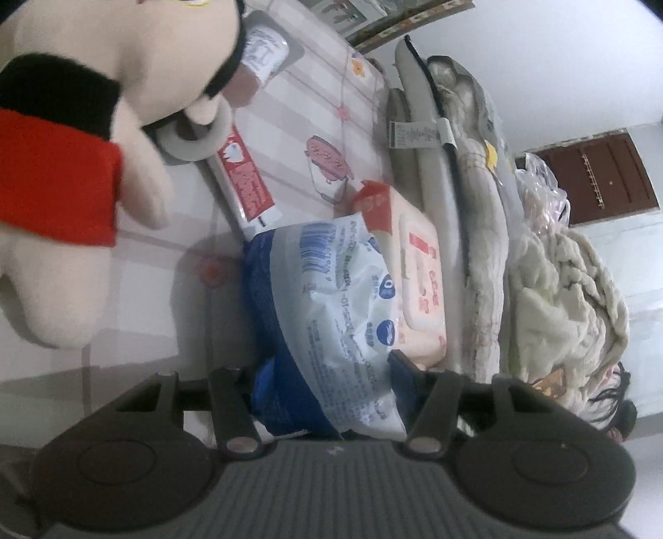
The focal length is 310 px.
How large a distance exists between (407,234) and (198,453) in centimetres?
28.1

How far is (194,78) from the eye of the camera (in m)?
0.110

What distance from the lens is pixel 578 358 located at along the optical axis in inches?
17.25

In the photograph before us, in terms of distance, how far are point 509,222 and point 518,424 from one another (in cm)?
40.7

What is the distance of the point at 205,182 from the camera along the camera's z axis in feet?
0.640

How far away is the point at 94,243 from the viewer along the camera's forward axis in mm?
95

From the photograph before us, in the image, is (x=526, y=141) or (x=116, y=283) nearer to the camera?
(x=116, y=283)

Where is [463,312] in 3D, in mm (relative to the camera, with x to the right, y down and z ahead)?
(150, 32, 341)

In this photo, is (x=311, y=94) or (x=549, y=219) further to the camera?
(x=549, y=219)

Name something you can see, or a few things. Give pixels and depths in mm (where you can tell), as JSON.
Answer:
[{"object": "pale checked bed sheet", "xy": [290, 125], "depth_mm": 277}, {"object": "crinkled white-and-blue plastic pack", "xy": [332, 315]}, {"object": "rumpled cream blanket", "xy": [568, 299], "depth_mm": 467}, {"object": "small white cup-shaped container", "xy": [265, 50], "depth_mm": 188}, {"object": "plush doll", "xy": [62, 145]}, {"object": "red-and-white tube box", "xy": [245, 183], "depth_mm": 208}]

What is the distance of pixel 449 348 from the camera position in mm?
332

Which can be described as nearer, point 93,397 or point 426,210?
point 93,397

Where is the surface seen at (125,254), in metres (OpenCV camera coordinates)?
(-0.117, -0.017, 0.146)

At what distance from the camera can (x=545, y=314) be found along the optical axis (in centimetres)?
37.0

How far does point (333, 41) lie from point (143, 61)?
40.0 centimetres

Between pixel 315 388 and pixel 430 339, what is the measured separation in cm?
20.6

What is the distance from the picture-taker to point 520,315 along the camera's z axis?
0.389 m

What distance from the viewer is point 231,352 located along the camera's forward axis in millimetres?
190
